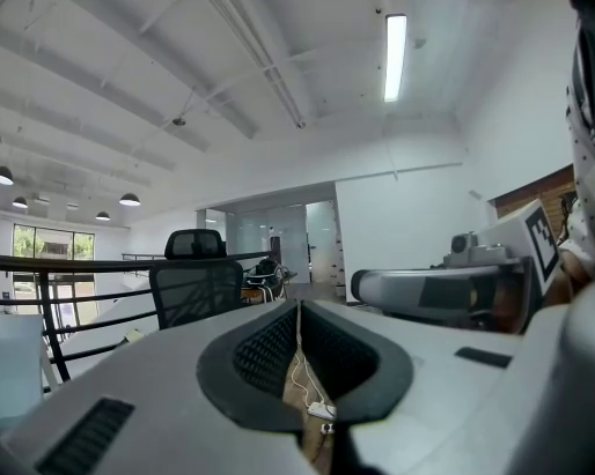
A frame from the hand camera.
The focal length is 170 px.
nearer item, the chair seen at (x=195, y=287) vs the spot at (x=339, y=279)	The chair seen at (x=195, y=287).
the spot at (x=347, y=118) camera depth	2.66 metres.
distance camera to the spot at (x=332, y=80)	1.94 metres.
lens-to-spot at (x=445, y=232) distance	2.28 metres.
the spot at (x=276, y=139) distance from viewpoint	3.13 metres.
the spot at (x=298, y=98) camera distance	2.21 metres.
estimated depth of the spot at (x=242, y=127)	2.95 metres.
